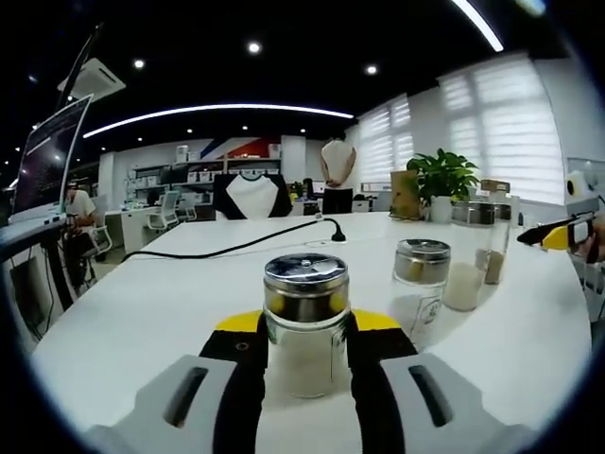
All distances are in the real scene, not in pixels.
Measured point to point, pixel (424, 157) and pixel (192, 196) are 14.5 ft apart.
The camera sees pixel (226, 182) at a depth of 3.3 ft.
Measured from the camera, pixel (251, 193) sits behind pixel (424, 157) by 0.8 ft.
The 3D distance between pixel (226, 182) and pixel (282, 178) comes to 1.2 ft.
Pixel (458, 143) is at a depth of 6.1 ft.
